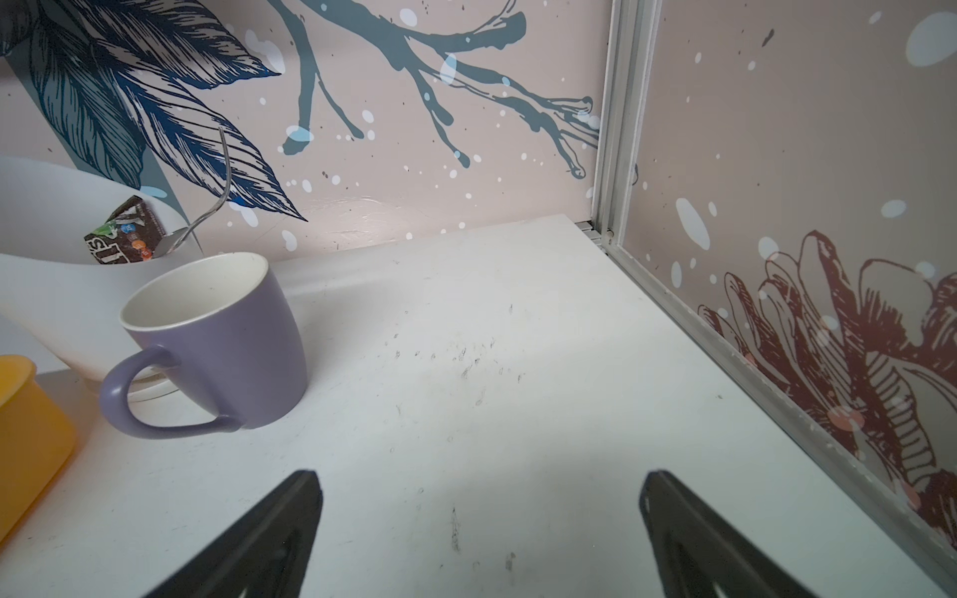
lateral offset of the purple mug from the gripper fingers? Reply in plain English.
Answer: Probably 158 millimeters left.
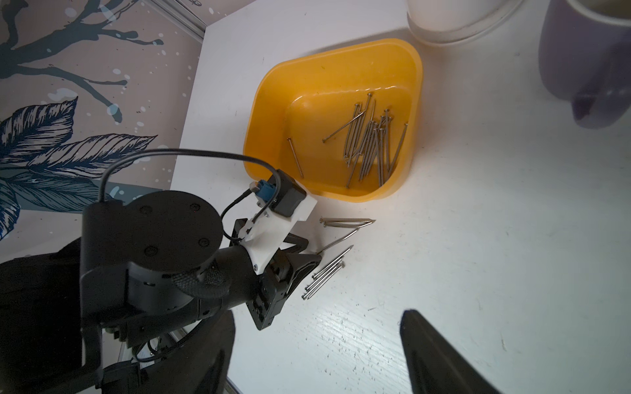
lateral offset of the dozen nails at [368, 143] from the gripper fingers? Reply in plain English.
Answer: Probably 67 millimeters right.
